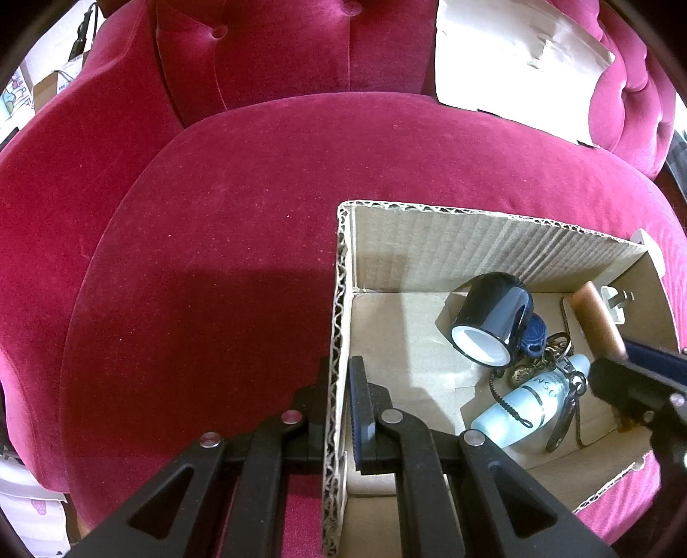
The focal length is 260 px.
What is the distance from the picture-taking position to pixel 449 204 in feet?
0.622

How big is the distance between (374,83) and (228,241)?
281 mm

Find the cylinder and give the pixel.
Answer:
[597, 318]

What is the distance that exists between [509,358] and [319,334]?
103 millimetres

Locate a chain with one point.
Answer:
(545, 356)

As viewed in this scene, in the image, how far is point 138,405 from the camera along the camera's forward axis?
13.0 centimetres

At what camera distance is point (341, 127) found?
23.7 centimetres

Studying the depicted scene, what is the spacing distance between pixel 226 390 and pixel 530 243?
183 mm

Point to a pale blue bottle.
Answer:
(524, 404)

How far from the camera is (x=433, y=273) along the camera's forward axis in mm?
129

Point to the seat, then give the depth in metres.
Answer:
[215,258], 0.175 metres

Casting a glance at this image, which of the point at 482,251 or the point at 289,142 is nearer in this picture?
the point at 482,251

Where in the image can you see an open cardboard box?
[472, 241]

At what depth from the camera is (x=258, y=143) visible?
0.769ft

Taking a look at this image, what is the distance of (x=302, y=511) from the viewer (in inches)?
3.95

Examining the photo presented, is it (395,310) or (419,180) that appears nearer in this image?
(395,310)

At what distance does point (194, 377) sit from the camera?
14.0 centimetres

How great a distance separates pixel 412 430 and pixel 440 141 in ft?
0.867

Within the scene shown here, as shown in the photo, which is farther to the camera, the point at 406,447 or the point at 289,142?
the point at 289,142

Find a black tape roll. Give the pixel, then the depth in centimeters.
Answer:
[490, 322], 10.4 centimeters

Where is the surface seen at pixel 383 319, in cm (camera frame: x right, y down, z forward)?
(2.2, 1.6, 14.0)

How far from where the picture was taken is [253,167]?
0.215 meters

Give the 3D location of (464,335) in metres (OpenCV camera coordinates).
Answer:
(0.058, 0.022, 0.115)
